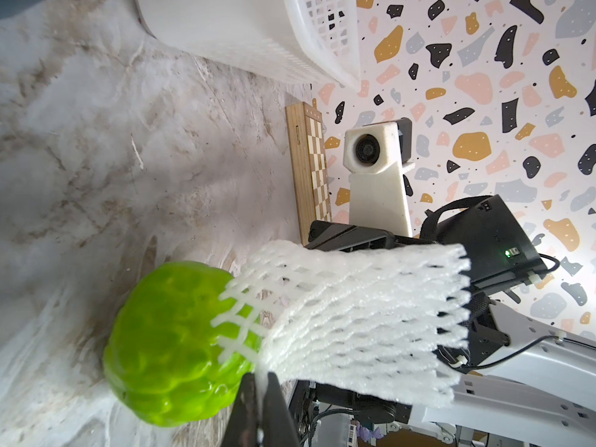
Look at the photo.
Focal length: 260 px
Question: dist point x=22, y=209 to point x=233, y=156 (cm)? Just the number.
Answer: 17.4

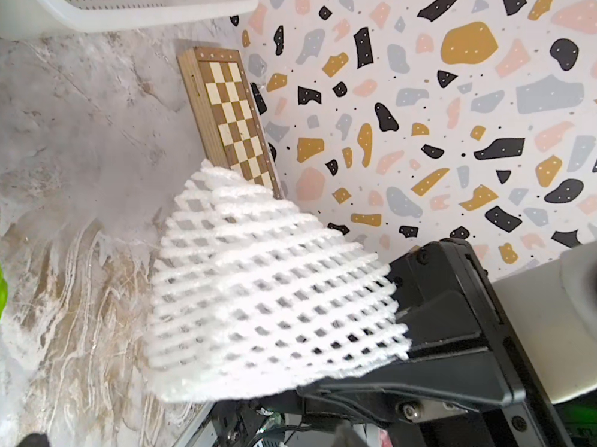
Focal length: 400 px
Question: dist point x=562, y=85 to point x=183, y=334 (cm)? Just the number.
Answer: 65.5

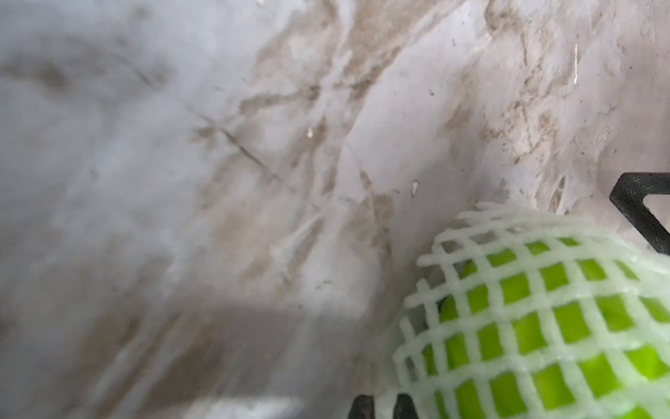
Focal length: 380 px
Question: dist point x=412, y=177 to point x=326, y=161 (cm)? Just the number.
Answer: 2.8

